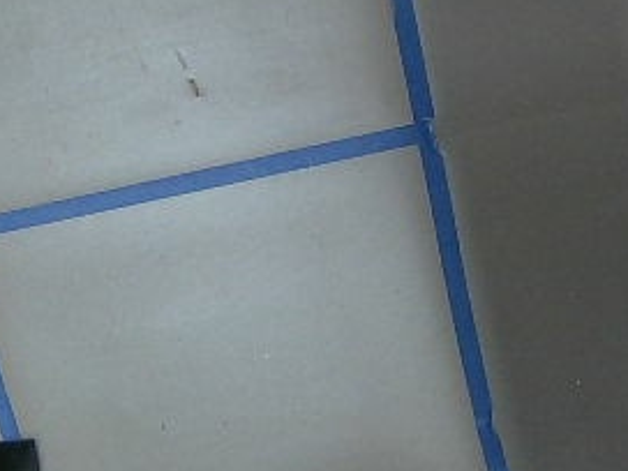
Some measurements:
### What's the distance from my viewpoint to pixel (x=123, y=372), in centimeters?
about 54.5cm

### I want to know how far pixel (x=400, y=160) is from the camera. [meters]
about 0.506m

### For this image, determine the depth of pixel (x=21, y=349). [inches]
about 21.3in

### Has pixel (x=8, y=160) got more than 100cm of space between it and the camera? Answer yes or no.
no

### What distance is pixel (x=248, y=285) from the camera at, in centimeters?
about 52.8cm

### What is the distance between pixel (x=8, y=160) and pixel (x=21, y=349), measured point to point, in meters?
about 0.099m

